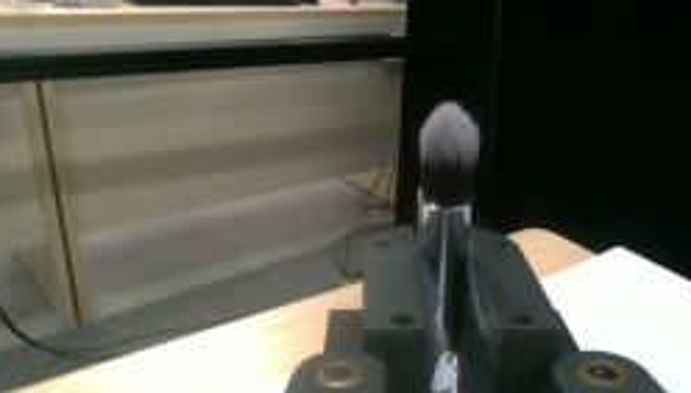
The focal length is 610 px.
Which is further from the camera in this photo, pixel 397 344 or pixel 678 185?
pixel 678 185

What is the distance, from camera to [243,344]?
46.2 cm

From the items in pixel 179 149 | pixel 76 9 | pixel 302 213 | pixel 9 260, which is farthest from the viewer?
pixel 302 213

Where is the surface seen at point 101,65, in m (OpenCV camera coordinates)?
(-0.360, -0.192, 0.933)

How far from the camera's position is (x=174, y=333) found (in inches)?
60.31

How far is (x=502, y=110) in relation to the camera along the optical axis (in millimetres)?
1446

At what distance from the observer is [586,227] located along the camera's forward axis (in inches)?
50.99

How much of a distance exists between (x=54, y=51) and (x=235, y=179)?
740 mm

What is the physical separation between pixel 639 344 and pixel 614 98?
865 mm

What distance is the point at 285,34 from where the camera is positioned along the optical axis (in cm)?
145.8

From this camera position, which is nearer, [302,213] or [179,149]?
[179,149]

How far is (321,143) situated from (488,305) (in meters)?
1.669

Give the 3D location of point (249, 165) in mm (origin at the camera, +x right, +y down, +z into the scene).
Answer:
(-250, -78, 1621)

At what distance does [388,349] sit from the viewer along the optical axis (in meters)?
0.075

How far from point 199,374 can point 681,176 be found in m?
0.995

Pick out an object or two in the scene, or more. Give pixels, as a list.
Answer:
- makeup brush (449, 157)

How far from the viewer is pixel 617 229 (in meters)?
1.224

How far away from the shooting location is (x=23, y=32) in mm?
1144
